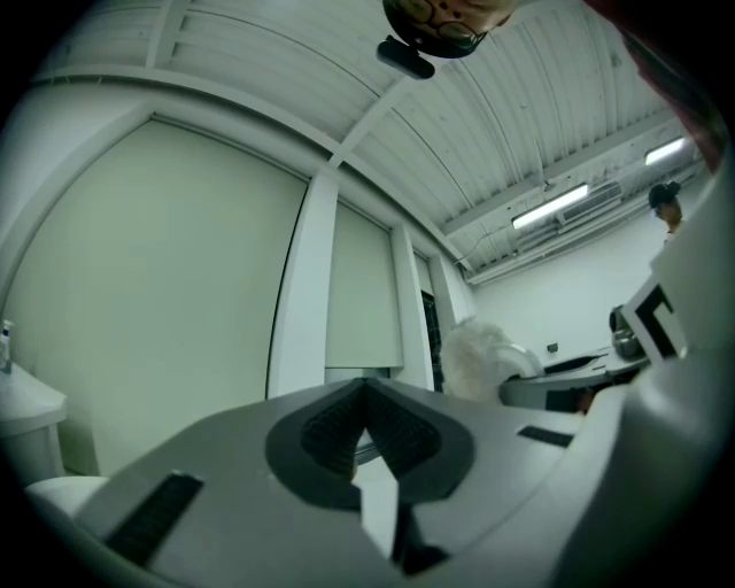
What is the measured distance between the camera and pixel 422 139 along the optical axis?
1389mm

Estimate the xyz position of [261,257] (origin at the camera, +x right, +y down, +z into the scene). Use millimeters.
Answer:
(-647, -222, 948)

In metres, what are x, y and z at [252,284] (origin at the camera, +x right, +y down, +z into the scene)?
(-0.647, -0.056, 0.866)

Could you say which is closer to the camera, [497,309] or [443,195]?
[443,195]

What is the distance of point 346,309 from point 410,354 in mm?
672

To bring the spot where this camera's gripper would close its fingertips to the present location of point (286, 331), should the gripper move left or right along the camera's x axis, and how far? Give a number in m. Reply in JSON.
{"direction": "left", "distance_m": 0.411}

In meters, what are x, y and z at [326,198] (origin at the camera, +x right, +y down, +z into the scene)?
(-0.337, -0.800, 1.309)

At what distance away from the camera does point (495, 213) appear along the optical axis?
1904 mm

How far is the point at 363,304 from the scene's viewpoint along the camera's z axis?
137.5 cm

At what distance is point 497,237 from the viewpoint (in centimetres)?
252.7

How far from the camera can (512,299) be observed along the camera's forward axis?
9.297 ft

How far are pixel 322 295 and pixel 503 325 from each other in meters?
3.508

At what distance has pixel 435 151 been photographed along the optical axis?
148.2 centimetres

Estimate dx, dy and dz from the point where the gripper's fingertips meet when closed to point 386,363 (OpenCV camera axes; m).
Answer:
(0.141, 0.489, 1.179)

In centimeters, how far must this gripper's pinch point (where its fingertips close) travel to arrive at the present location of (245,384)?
90.0

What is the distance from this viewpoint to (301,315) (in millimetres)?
884

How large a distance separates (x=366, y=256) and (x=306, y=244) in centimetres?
71.5

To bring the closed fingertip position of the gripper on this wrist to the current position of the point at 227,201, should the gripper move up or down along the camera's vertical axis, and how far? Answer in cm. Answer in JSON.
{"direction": "up", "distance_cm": 66.5}

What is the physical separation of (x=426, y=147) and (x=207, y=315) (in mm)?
2328

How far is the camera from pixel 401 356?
142.3 cm

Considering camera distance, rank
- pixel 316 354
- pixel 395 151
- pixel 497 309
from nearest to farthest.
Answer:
1. pixel 316 354
2. pixel 395 151
3. pixel 497 309

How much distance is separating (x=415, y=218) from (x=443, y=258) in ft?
2.772

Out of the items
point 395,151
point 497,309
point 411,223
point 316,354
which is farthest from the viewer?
point 497,309

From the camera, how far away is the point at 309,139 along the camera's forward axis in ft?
4.383

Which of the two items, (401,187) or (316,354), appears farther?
(401,187)

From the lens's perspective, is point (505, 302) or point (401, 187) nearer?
point (401, 187)

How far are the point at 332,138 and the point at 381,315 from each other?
1733mm
